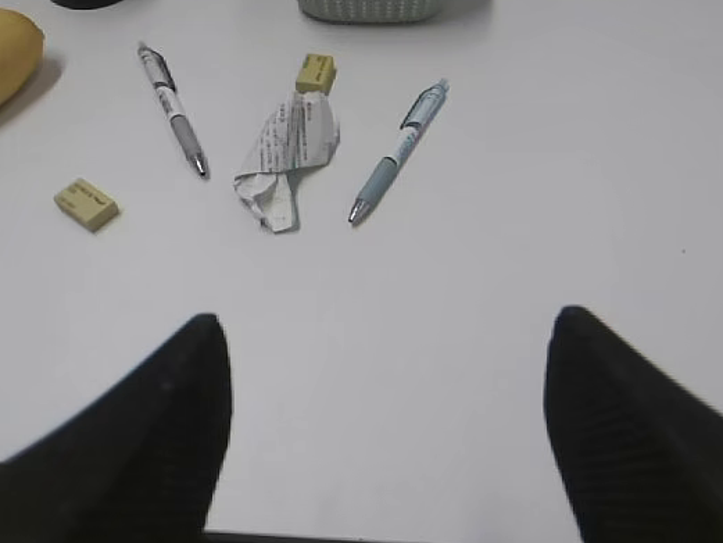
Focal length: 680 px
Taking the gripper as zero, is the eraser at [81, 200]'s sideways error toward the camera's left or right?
left
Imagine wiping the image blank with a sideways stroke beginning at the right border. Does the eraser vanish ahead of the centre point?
no
